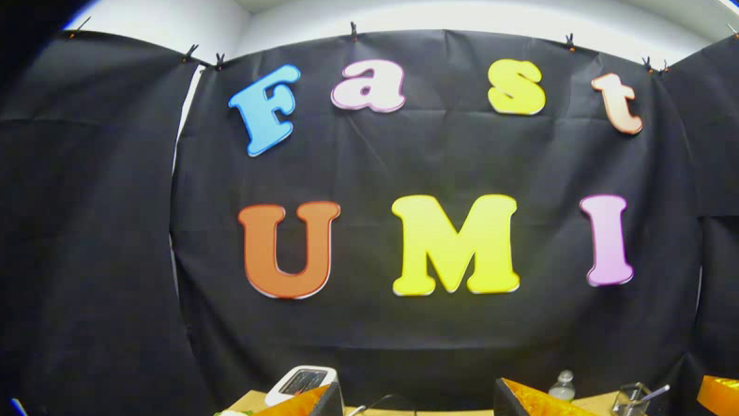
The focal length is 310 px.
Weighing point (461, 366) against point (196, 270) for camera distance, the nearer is point (461, 366).
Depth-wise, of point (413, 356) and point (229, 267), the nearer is point (413, 356).
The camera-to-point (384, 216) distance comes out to 32.8 inches.
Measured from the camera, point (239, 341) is 32.9 inches away.
